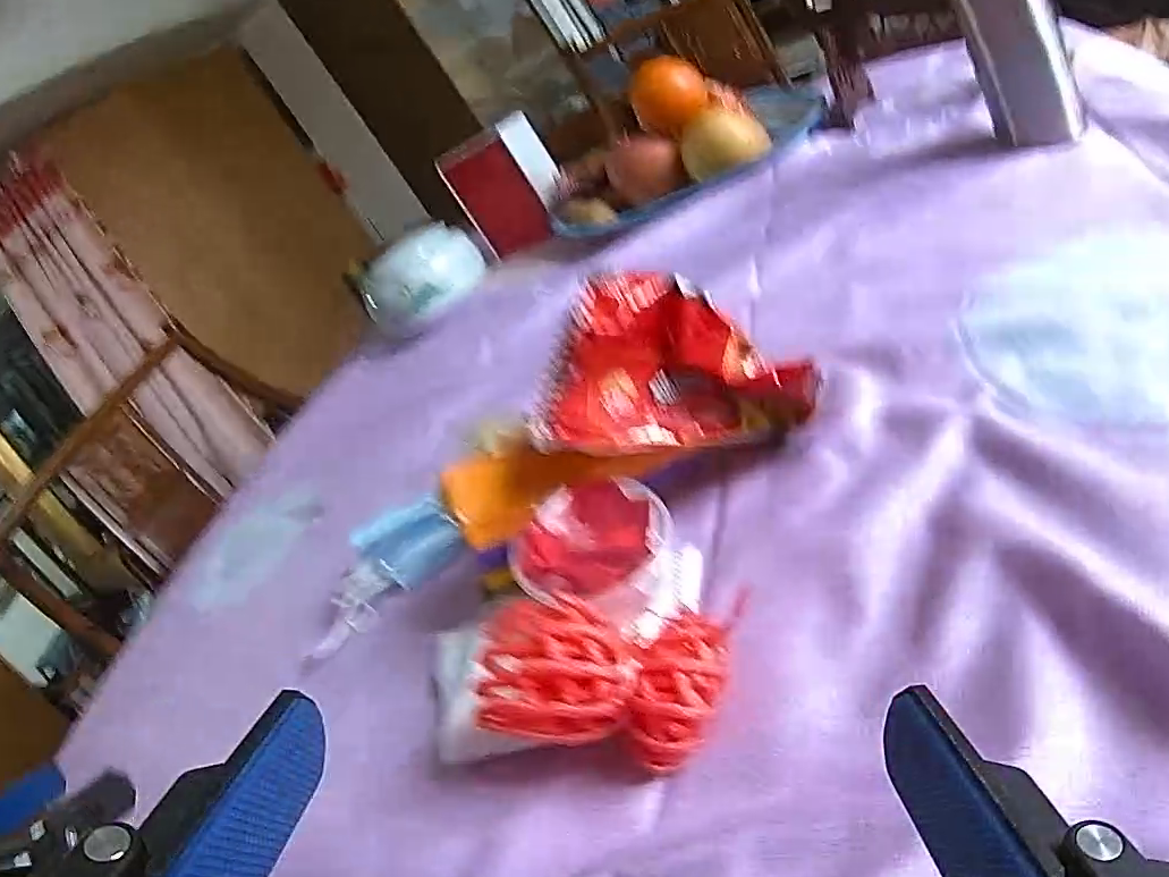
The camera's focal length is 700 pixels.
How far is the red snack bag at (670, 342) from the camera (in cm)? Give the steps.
Actual size: about 6.3 cm
Edge pixels: (667, 275), (676, 446)
Size in pixels = sqrt((676 - 667)^2 + (446 - 275)^2) = 171 px
Distance from the camera = focal length * actual size / size in pixels = 700 * 6.3 / 171 = 25.8 cm
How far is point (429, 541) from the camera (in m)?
0.339
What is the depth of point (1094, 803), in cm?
11.6
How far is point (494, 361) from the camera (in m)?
0.513
